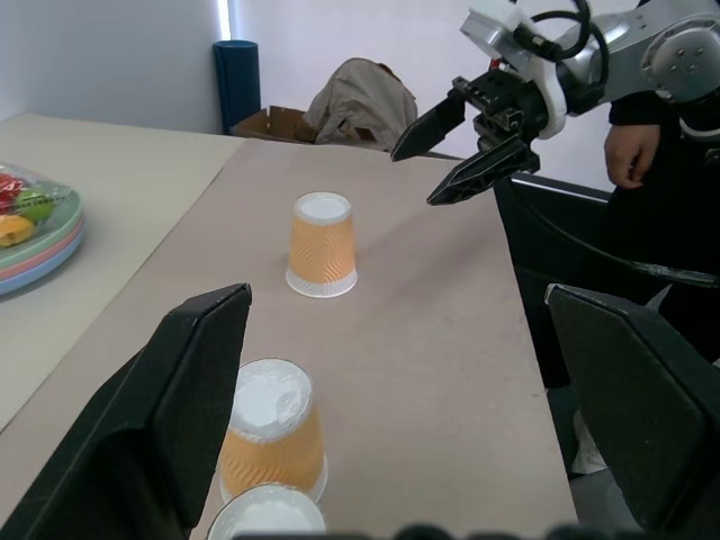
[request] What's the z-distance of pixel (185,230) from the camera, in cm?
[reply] approximately 51.5 cm
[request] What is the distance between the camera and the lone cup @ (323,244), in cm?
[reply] approximately 40.4 cm
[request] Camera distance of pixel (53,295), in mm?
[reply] approximately 414 mm
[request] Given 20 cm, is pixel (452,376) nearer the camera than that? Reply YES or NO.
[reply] NO
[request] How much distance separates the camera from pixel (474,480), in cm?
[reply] approximately 29.5 cm
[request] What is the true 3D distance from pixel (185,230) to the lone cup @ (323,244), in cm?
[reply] approximately 20.4 cm
